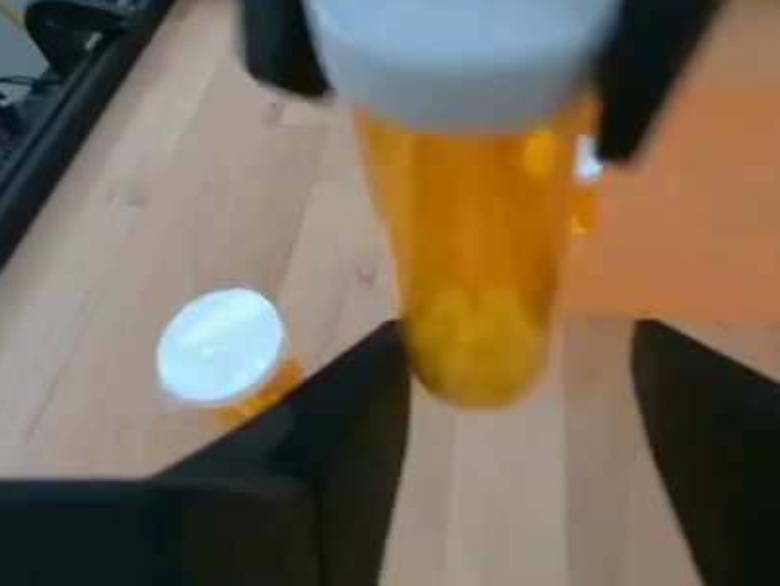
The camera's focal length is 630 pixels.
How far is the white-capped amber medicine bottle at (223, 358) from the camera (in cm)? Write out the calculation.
Actual size ≈ 4.4 cm
Edge pixels: (162, 389), (282, 329)
Size in the image = √((282 − 162)² + (389 − 329)²) = 134 px
Depth = focal length × actual size ÷ size in the image = 630 × 4.4 ÷ 134 = 20.7 cm
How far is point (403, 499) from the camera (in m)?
0.249
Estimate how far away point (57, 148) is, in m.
0.373
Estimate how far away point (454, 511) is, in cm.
24.5
